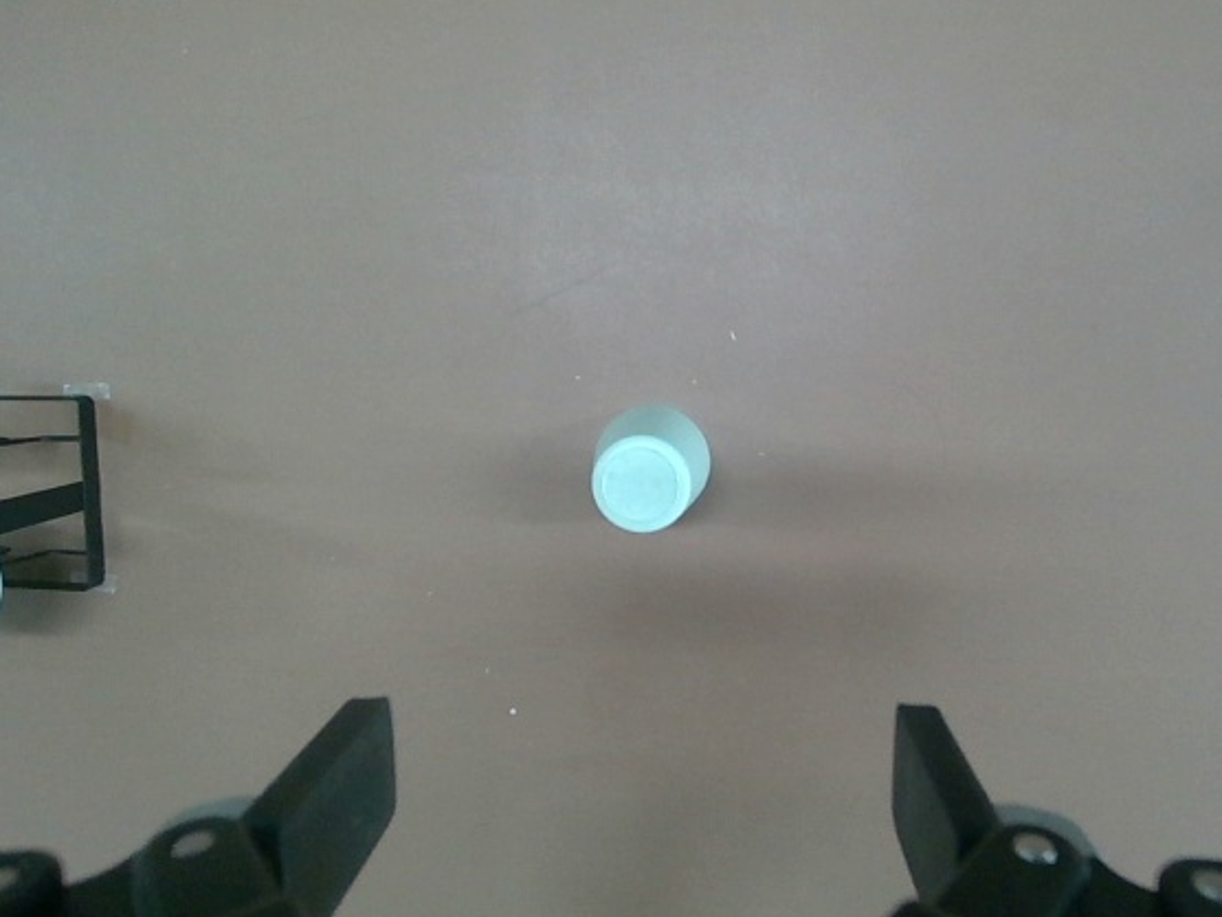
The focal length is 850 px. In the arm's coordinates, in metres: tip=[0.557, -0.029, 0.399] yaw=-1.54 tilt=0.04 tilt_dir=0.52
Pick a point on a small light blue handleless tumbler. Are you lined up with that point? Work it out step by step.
Small light blue handleless tumbler: at (651, 454)
Going straight down, the gripper lands at: (695, 468)
Gap right in the image ≈ -0.024 m
Gap up in the image ≈ 0.012 m
Image right, in the arm's axes = (cos(yaw), sin(yaw)) = (cos(-1.54), sin(-1.54)) = (0.031, -1.000)
Image up, in the arm's axes = (-sin(yaw), cos(yaw)) = (1.000, 0.031)
Move = gap right × image right + gap up × image up = -0.024 × (0.031, -1.000) + 0.012 × (1.000, 0.031) = (0.011, 0.024) m
New position = tip + move = (0.557, -0.029) + (0.011, 0.024) = (0.568, -0.005) m
Distance to move = √(0.011² + 0.024²) = 0.026 m
Lined up (within 0.02 m)? 0.026 ≥ 0.02, so no
